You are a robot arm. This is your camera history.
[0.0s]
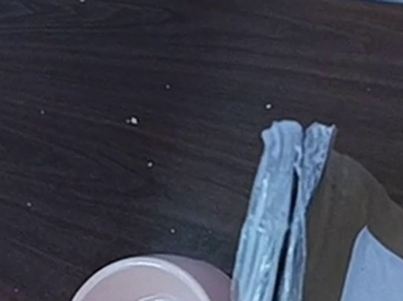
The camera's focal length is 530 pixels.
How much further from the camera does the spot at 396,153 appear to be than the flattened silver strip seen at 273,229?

29.9 centimeters.

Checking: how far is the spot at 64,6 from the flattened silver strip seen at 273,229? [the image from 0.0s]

61.1 centimeters.

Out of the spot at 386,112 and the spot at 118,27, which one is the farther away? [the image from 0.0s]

The spot at 118,27.

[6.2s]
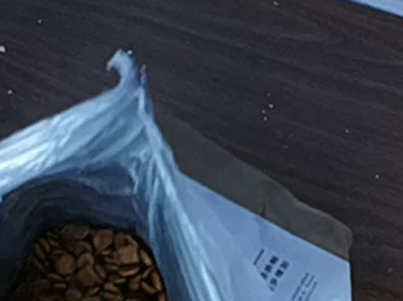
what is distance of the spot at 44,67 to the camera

49.6 centimeters.

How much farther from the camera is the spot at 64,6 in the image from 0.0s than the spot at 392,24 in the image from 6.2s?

17.3 centimeters.

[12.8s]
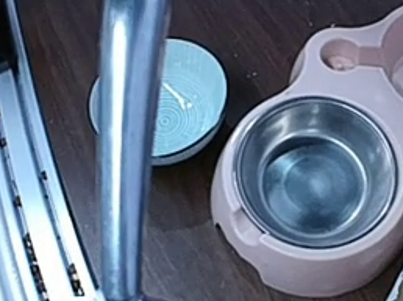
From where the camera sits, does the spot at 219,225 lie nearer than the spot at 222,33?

Yes.

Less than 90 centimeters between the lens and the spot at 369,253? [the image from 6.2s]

Yes.

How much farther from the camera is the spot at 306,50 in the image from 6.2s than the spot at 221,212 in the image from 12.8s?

9.5 centimeters.

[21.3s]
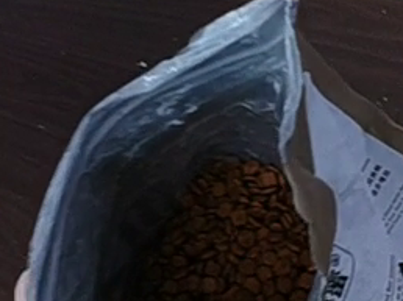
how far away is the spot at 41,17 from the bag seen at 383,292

65.5 centimeters.

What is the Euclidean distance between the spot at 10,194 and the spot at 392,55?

44.8 centimeters.

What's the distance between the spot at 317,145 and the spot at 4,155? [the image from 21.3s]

52.1 centimeters.

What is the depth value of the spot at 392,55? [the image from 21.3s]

51.5 centimeters.

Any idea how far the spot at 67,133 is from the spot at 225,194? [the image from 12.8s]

18.0 centimeters.

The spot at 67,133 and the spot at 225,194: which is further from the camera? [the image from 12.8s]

The spot at 67,133.

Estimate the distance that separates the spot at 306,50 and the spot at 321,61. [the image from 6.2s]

1.7 centimeters.

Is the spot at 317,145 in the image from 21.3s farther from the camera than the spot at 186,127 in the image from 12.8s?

No.

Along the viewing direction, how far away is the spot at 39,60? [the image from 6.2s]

50.0 centimeters.

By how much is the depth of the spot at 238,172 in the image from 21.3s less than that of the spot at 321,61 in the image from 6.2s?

19.3 centimeters.

